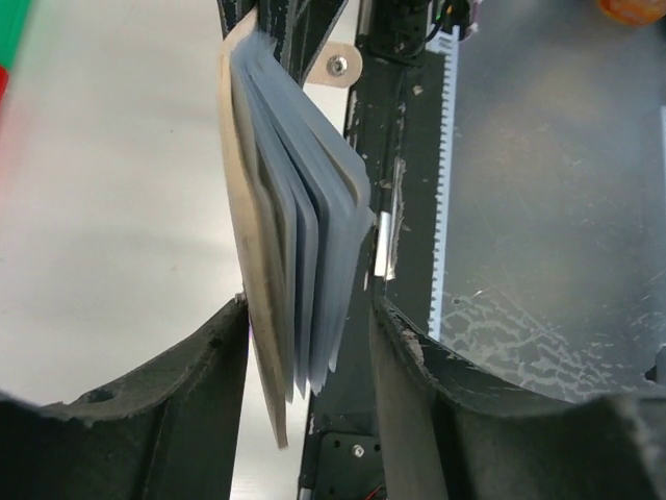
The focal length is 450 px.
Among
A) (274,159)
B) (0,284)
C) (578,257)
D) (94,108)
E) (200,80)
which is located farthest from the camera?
(578,257)

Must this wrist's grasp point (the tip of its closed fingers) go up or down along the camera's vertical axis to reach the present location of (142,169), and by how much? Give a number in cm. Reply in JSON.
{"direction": "up", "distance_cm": 9.5}

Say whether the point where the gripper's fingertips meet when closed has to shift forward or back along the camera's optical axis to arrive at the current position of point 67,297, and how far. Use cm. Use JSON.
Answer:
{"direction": "forward", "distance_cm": 22.3}

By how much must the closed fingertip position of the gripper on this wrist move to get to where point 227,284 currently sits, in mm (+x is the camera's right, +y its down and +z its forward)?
(-91, 14, 269)

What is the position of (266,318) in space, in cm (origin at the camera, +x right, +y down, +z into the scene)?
(-1.8, 1.8, 12.0)

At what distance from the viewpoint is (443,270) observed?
0.493 metres

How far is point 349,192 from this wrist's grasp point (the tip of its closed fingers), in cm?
5.2

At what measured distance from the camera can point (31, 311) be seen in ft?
1.186

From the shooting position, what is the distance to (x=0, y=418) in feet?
0.114

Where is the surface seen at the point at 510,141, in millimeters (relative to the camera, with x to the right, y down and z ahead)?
(218, -134, 562)

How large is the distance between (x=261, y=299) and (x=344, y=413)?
341 millimetres

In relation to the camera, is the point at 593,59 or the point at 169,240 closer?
the point at 169,240

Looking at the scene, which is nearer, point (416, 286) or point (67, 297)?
point (67, 297)

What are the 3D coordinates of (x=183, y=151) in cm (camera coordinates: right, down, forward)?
(-14.5, -9.5, 43.0)

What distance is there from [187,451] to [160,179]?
382 mm

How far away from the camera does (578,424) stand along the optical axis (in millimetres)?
40

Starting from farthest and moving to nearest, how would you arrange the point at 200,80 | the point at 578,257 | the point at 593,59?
the point at 593,59
the point at 578,257
the point at 200,80

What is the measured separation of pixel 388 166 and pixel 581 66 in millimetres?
350

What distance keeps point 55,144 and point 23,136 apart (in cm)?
2.7

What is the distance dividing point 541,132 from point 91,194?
0.527 m

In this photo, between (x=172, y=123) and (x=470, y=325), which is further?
(x=470, y=325)

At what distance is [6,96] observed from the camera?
0.387 metres

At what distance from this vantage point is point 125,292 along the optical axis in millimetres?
388

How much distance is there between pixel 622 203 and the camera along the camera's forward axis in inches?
23.61

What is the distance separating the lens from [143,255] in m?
0.399

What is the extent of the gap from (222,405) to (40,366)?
0.337 meters

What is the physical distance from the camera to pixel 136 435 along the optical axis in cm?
5.4
